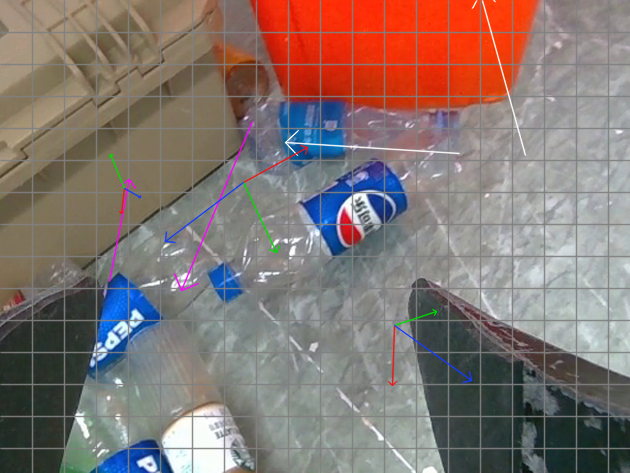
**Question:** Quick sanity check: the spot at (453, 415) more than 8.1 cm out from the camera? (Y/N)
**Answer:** Y

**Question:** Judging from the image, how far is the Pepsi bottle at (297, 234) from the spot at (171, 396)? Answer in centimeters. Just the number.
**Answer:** 15.3

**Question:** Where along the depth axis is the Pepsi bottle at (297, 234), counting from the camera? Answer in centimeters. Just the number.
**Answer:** 42.5

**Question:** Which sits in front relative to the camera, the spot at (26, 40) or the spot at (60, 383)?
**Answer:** spot at (60, 383)

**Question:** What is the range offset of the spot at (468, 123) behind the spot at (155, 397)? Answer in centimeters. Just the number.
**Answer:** 14.3

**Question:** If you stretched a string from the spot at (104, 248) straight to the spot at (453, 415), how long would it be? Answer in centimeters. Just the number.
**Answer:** 44.6

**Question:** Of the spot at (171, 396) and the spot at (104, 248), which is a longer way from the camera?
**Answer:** spot at (104, 248)

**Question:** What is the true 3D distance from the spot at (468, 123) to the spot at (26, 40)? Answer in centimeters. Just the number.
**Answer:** 38.7

